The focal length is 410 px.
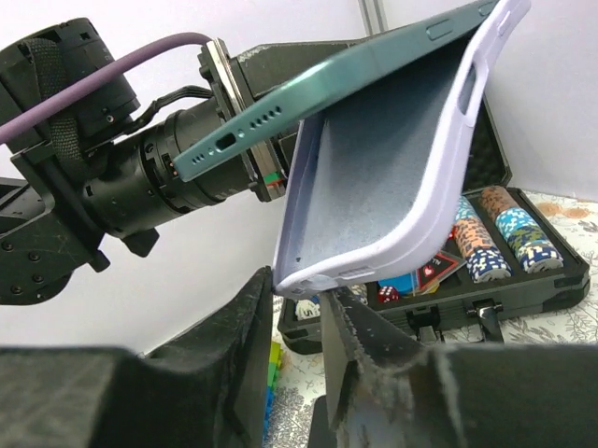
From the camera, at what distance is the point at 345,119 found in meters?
0.153

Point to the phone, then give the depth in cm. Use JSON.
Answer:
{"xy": [347, 70], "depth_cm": 9.4}

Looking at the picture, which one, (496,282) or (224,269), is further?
(224,269)

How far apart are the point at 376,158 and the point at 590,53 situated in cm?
53.1

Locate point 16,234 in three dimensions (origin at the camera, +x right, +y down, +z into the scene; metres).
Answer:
(-0.152, 0.006, 0.214)

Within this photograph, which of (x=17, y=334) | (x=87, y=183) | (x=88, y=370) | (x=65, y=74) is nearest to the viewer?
(x=88, y=370)

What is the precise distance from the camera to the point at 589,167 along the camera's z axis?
1.842 ft

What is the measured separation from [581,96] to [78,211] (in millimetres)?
597

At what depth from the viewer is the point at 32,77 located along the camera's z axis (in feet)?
0.655

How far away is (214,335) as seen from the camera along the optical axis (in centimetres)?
8.5

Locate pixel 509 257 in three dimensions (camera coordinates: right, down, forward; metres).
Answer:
(0.232, 0.037, 0.443)

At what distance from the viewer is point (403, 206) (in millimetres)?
100

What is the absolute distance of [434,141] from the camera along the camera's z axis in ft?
0.318

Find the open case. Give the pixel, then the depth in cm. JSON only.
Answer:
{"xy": [375, 177], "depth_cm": 11.7}

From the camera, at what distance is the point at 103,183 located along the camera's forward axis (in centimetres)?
22.6

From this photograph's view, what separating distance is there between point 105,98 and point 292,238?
14.6cm

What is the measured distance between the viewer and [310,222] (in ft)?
0.452

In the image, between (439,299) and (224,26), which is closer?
(439,299)
